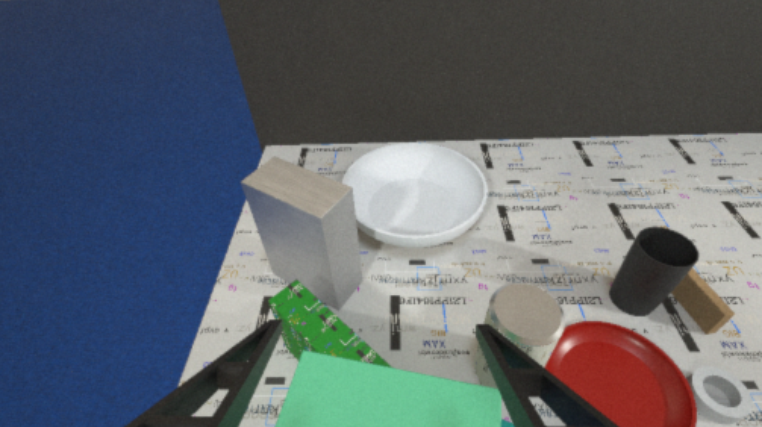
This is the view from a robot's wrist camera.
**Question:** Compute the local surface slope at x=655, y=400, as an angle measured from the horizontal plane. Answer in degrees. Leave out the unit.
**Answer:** 0

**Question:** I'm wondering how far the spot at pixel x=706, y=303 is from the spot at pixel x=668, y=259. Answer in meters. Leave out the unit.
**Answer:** 0.060

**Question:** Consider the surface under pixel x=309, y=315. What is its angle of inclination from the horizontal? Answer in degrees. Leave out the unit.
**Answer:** 0

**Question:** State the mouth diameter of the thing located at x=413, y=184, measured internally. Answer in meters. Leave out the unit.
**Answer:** 0.204

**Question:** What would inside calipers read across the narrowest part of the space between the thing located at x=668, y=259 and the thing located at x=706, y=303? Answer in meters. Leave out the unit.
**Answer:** 0.024

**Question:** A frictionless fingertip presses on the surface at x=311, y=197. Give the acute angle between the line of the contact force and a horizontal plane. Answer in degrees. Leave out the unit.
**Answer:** 90

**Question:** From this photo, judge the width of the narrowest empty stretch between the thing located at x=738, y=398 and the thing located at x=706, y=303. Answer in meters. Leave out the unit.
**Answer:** 0.053

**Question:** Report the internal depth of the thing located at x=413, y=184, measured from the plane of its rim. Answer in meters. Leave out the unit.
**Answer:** 0.046

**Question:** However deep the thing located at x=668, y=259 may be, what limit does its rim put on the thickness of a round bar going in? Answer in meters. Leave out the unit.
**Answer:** 0.056

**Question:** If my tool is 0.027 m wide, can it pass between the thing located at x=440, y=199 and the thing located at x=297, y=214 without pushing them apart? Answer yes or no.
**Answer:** Yes.

